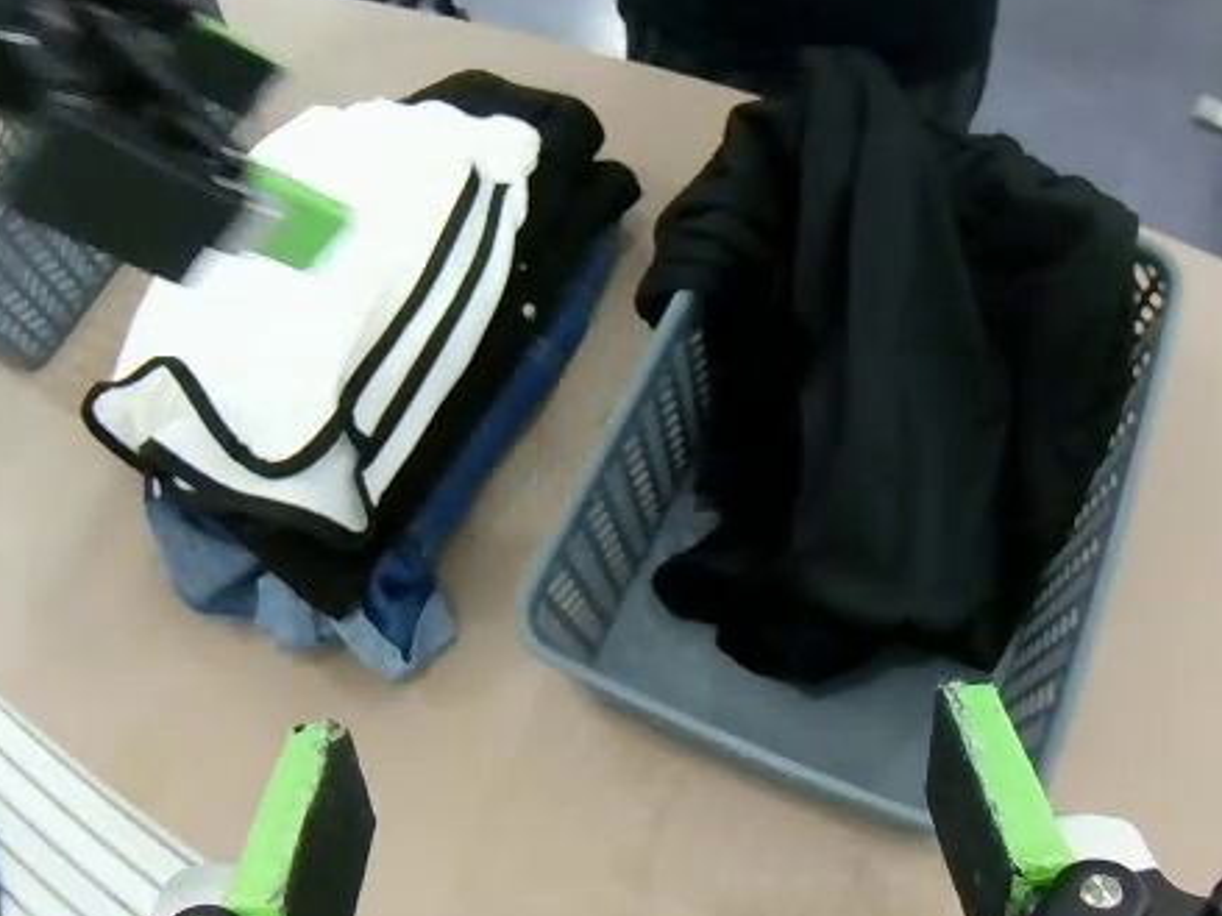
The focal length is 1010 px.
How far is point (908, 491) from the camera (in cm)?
43.1
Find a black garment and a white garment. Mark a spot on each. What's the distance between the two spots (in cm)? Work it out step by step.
Black garment: at (919, 293), depth ≈ 45.2 cm
White garment: at (268, 335), depth ≈ 47.9 cm
Difference across the image ≈ 31.8 cm
Depth difference = 47.9 - 45.2 = 2.7 cm
Straight-line distance = √(difference across the image² + depth difference²) = √(31.8² + 2.7²) = 31.9 cm
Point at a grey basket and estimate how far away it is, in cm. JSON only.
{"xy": [15, 279], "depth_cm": 55.9}
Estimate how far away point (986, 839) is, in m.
0.109
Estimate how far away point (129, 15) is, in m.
0.204
